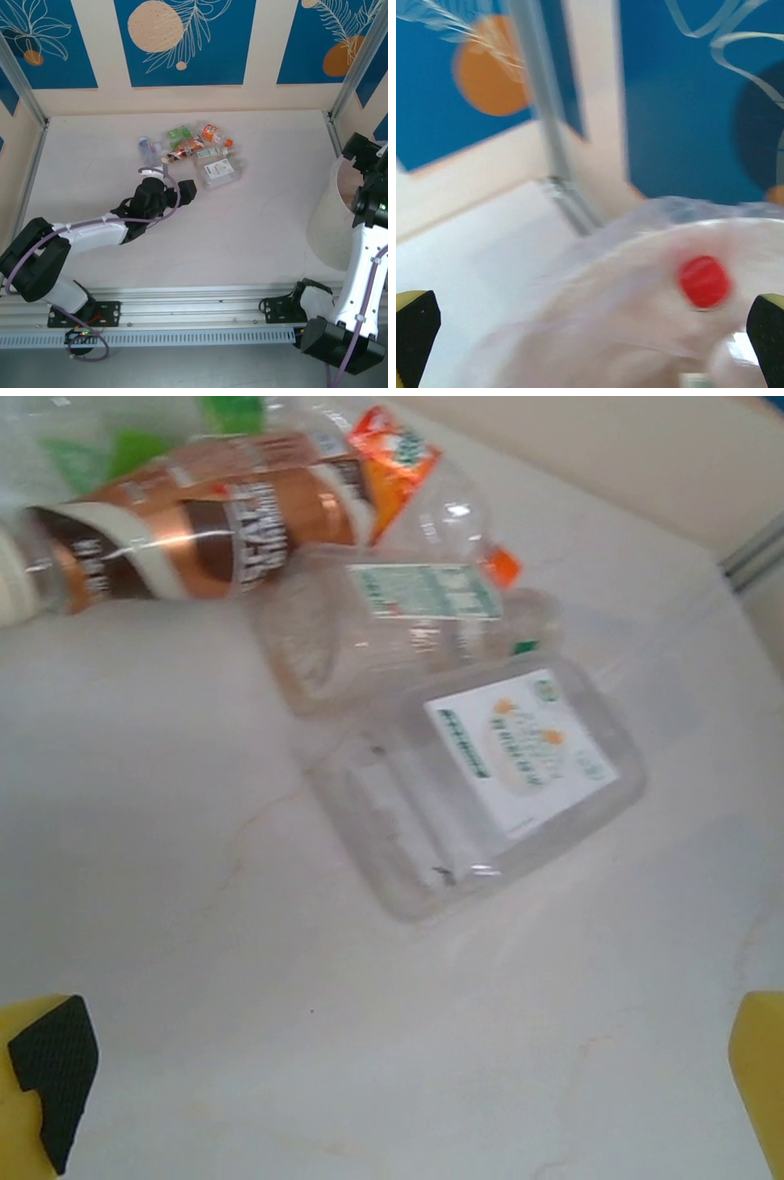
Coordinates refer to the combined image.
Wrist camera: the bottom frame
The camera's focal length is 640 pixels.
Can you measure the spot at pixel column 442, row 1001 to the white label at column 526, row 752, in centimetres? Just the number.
10
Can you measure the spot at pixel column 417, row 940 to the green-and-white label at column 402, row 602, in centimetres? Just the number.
13
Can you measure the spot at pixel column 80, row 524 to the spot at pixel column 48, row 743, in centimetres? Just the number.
7
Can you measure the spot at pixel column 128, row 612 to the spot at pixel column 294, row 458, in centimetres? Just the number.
9
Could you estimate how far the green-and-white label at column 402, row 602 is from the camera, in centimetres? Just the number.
25
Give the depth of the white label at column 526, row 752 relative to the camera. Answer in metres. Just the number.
0.26
